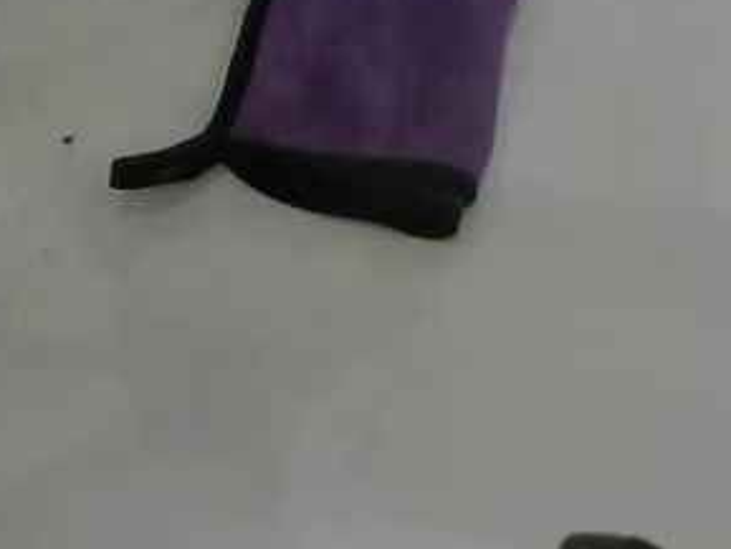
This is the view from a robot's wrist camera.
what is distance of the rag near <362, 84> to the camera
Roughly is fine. The depth is 23 inches.
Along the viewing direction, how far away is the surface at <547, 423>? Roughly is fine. 21 inches or so.
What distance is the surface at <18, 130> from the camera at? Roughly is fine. 24 inches, roughly.
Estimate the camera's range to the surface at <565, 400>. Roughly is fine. I'd say 21 inches.
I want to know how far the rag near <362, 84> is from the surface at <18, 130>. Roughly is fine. Around 5 inches, point to point.
